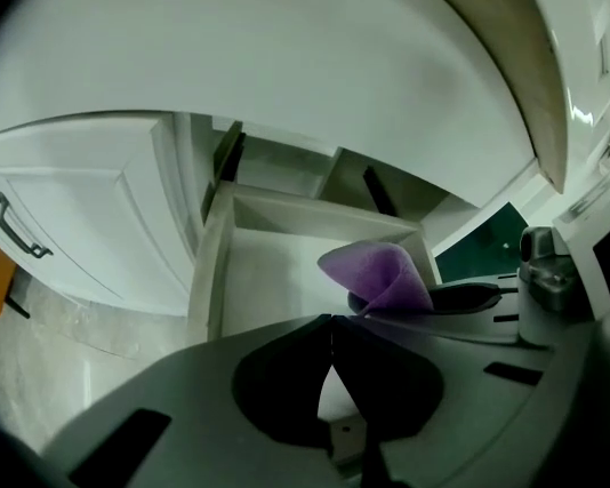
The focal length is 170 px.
Let me know the depth of the spot at (409, 79).
[A] 0.025 m
[B] 0.183 m
[C] 0.095 m
[D] 0.049 m
Answer: [D] 0.049 m
Let me know the depth of the spot at (430, 271).
[A] 0.181 m
[B] 0.383 m
Answer: [A] 0.181 m
Let me know the depth of the spot at (263, 146).
[A] 0.508 m
[B] 0.865 m
Answer: [A] 0.508 m
Let me know the depth of the spot at (346, 145).
[A] 0.082 m
[B] 0.326 m
[C] 0.206 m
[D] 0.130 m
Answer: [A] 0.082 m
Let me know the depth of the spot at (245, 160).
[A] 0.763 m
[B] 0.387 m
[C] 1.071 m
[D] 0.543 m
Answer: [D] 0.543 m
